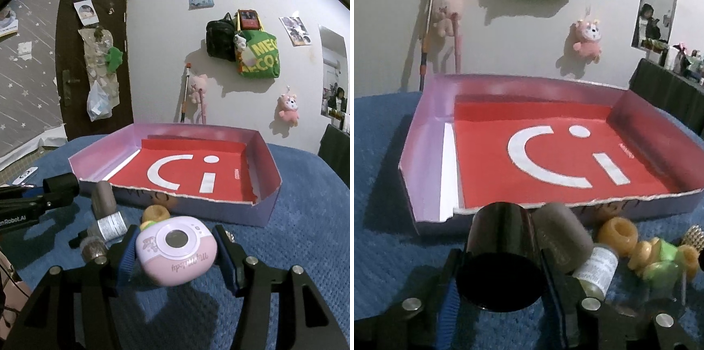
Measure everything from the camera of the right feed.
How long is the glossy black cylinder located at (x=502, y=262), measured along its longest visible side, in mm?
51 millimetres

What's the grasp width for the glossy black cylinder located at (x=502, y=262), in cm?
3.2 centimetres

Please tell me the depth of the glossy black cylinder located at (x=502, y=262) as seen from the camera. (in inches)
3.7 inches

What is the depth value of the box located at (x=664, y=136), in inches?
11.3 inches

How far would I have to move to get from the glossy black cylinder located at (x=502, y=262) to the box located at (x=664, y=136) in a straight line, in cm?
31.5 centimetres

